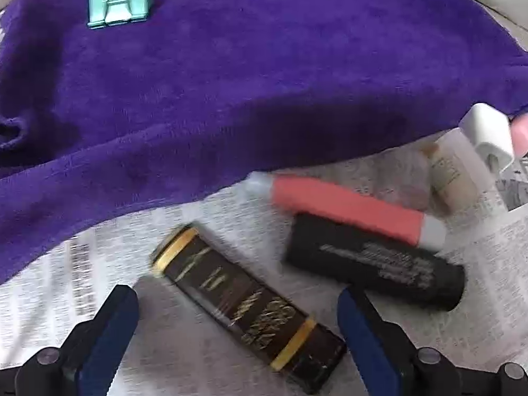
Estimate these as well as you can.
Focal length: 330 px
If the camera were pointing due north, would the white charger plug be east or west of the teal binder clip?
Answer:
east
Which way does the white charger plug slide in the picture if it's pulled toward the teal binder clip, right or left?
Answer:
left
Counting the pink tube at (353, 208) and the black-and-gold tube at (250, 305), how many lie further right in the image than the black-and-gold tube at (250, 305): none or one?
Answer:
one
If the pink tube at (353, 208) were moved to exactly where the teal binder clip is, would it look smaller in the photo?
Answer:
yes
